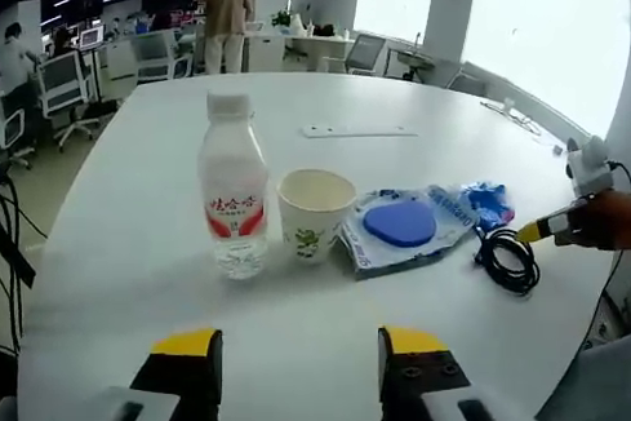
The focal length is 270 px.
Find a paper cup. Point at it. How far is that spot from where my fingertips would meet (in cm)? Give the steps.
Where the fingertips would meet: pixel (295, 317), depth ~ 12.4 cm
Paper cup: pixel (316, 198), depth ~ 27.8 cm
Ahead = object depth - fingertip depth = 27.8 - 12.4 = 15.4 cm
Right of the fingertips ~ 1.9 cm
Down from the fingertips ~ -6.5 cm
Straight-line distance = sqrt(ahead**2 + right**2 + down**2) = sqrt(15.4**2 + 1.9**2 + (-6.5)**2) = 16.8 cm
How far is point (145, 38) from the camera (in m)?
1.88
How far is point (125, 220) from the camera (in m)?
0.30
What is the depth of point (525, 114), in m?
1.73
